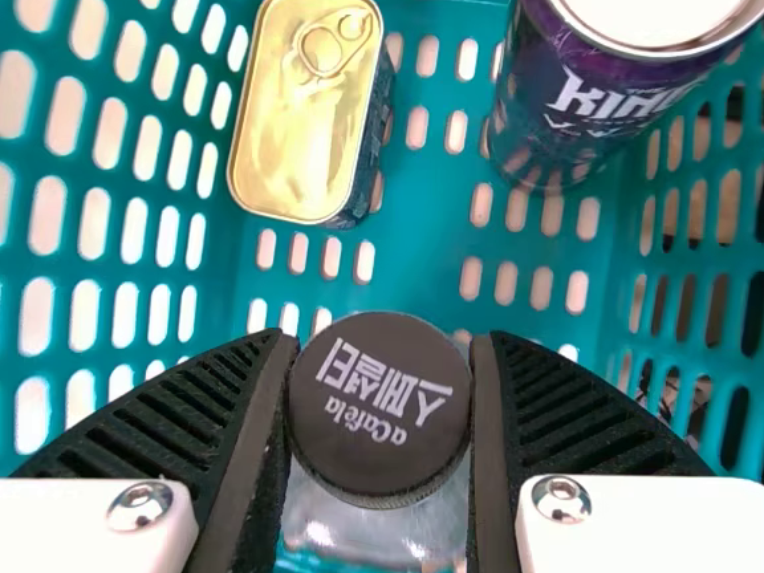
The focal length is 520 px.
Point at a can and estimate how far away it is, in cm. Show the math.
Pixel: (313, 104)
Edges: (243, 89), (386, 118)
Size in the image = √((386 − 243)² + (118 − 89)²) = 146 px
True size ≈ 6.5 cm
Depth = focal length × true size / size in the image = 520 × 6.5 / 146 = 23.2 cm
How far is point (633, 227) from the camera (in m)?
0.237
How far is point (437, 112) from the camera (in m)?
0.265
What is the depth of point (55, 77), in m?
0.165
